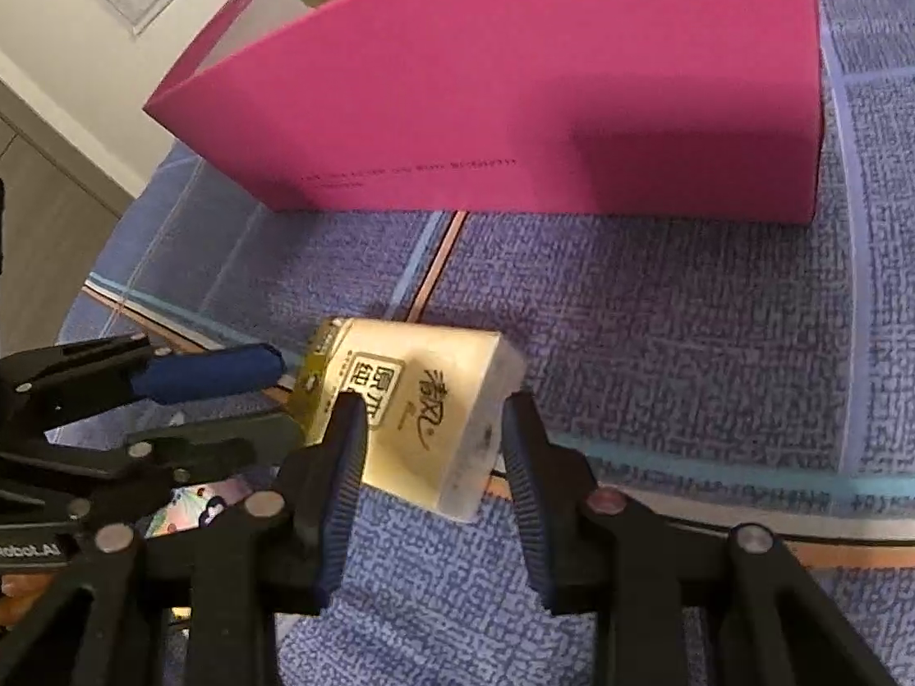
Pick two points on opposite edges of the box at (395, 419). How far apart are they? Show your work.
True size ≈ 4.9 cm
Opposite edges: (371, 484), (431, 326)
Size in the image = √((431 - 371)² + (484 - 326)²) = 169 px
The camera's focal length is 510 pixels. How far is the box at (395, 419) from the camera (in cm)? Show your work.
Depth = focal length × true size / size in the image = 510 × 4.9 / 169 = 14.8 cm
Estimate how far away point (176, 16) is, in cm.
57.4
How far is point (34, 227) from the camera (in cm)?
110.6
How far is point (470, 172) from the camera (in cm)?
17.9
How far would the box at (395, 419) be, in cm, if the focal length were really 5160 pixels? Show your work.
Depth = focal length × true size / size in the image = 5160 × 4.9 / 169 = 149.6 cm
